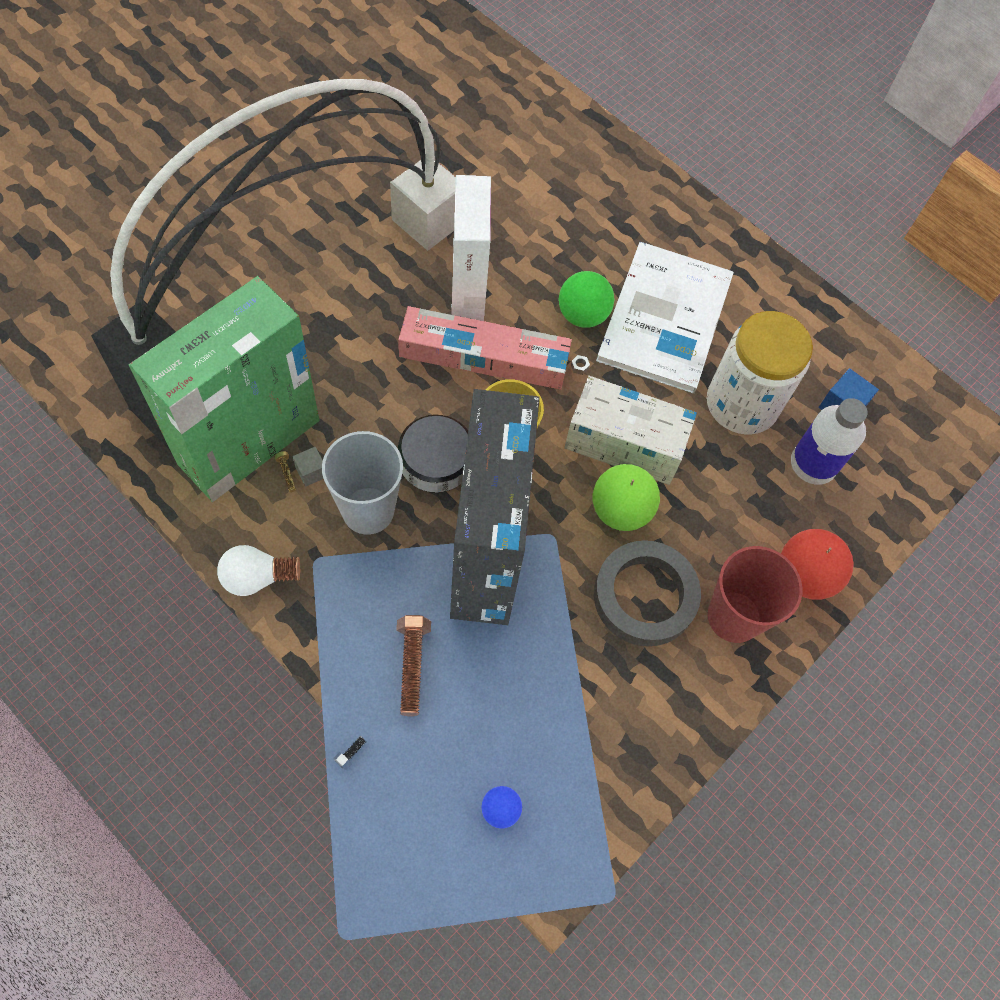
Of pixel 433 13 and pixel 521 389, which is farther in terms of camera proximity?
pixel 433 13

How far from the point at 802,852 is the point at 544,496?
3.294 ft

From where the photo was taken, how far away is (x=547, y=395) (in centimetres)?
125.8

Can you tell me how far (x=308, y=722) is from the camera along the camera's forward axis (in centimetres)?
188.0

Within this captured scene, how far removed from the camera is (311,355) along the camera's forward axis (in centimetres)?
126.1

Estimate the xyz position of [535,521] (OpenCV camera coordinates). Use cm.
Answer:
(4.0, 2.4, 119.0)

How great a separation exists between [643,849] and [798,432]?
51.8 cm

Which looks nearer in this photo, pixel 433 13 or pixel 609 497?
pixel 609 497

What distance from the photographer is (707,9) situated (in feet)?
8.77

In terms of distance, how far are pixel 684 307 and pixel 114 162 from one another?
2.457ft

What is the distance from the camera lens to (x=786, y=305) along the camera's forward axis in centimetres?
133.2

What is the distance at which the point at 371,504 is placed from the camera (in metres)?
1.07

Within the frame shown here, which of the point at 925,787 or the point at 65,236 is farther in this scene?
the point at 925,787

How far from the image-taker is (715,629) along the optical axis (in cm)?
113.9

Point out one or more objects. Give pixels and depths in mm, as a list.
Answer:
- bulb [253, 570]: 1096 mm
- book [665, 317]: 1297 mm

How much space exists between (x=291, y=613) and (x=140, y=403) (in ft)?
0.90

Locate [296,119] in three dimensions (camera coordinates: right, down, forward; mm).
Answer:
(-202, -378, 1054)

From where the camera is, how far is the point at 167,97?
141.0 centimetres
